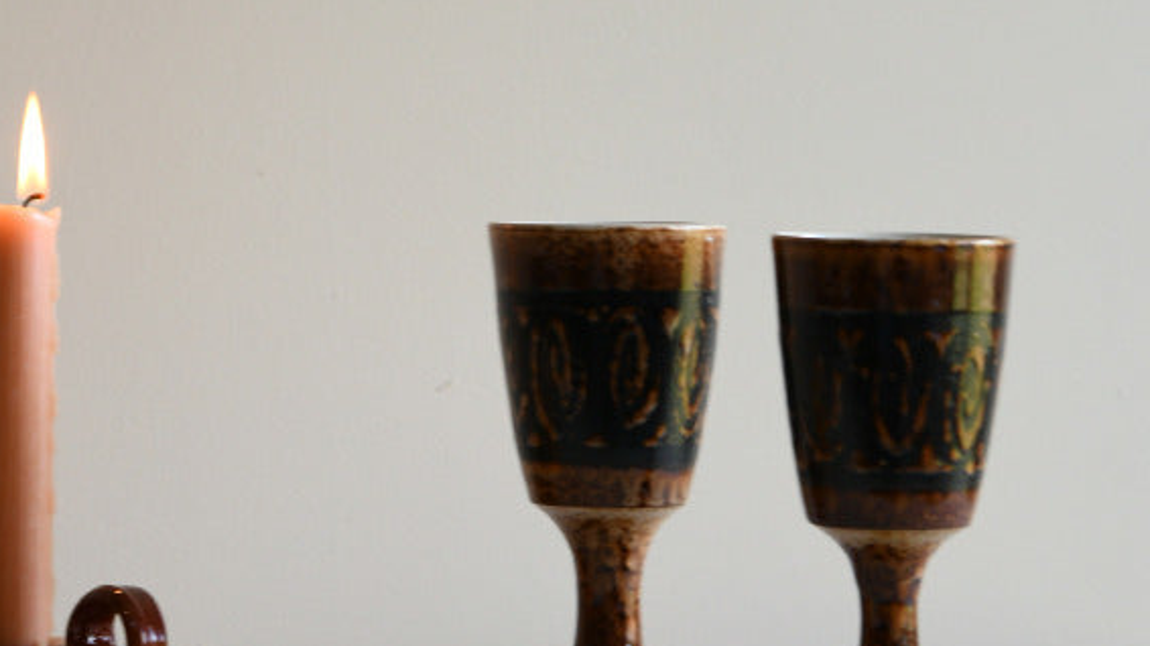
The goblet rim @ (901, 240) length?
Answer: It's about 6.7 cm long.
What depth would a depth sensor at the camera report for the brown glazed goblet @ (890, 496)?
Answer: The brown glazed goblet @ (890, 496) sits about 96.0 cm away.
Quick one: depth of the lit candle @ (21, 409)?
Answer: Approximately 102.8 cm.
